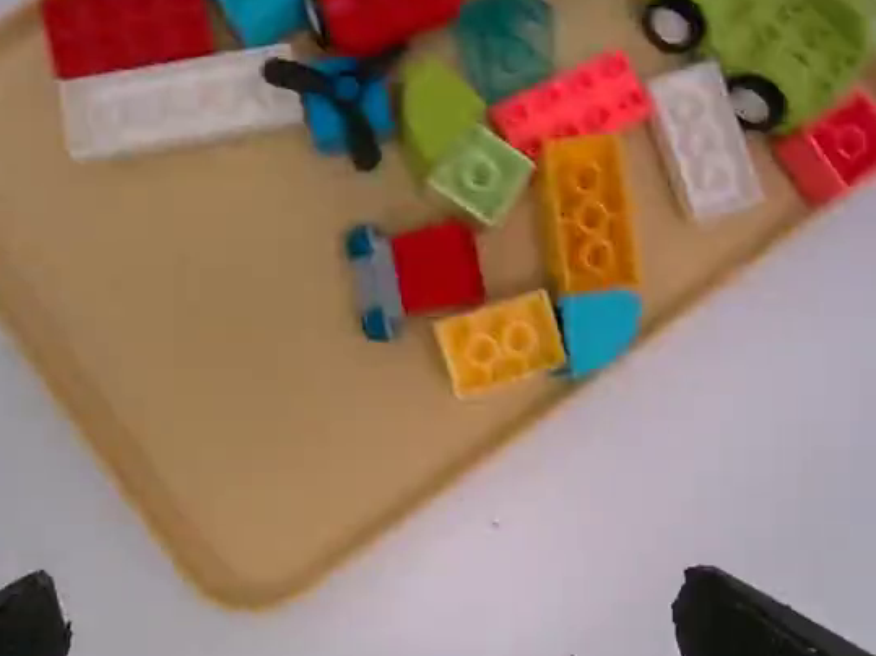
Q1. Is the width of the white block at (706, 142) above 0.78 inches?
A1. yes

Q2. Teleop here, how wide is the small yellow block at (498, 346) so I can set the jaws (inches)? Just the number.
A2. 1.4

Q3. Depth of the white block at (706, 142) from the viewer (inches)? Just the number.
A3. 10.8

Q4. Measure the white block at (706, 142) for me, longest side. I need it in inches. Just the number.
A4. 2.6

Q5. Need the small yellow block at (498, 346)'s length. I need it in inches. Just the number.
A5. 1.9

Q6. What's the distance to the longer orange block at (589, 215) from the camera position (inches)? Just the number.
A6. 10.4

